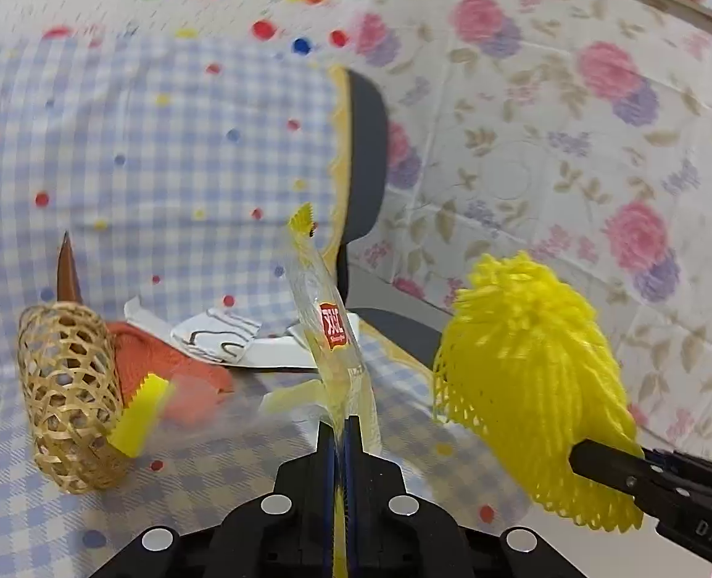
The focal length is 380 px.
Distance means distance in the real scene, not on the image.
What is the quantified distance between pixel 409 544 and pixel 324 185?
463 millimetres

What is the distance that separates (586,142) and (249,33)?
22.12 inches

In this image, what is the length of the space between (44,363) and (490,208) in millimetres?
651

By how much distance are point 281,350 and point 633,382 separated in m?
0.563

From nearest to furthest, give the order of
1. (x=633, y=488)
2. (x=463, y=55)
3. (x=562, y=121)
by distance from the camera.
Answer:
(x=633, y=488) < (x=562, y=121) < (x=463, y=55)

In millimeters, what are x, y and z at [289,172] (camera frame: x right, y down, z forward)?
(-80, -145, 450)

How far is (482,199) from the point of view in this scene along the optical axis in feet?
2.080

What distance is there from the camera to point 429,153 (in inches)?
26.82

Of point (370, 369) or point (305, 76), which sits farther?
point (305, 76)

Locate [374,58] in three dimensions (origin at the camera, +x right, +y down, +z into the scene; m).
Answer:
(0.044, -0.490, 0.701)

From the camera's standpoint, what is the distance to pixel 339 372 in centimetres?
12.9

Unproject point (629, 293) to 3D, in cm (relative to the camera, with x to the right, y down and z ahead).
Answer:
(43.7, -0.8, 49.4)

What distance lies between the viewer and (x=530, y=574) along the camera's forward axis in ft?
0.163

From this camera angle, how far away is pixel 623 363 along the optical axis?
0.511 metres

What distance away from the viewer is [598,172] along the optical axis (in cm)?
49.6

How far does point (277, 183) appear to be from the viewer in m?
0.445

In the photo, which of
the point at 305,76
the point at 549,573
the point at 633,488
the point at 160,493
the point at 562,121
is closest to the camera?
the point at 549,573

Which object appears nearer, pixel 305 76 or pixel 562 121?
pixel 305 76

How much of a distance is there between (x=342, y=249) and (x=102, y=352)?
38.0 centimetres

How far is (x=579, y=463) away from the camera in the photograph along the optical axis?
0.151 m

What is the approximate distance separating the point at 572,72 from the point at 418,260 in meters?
0.470

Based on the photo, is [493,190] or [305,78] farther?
[493,190]

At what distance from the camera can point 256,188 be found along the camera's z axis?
0.428 metres
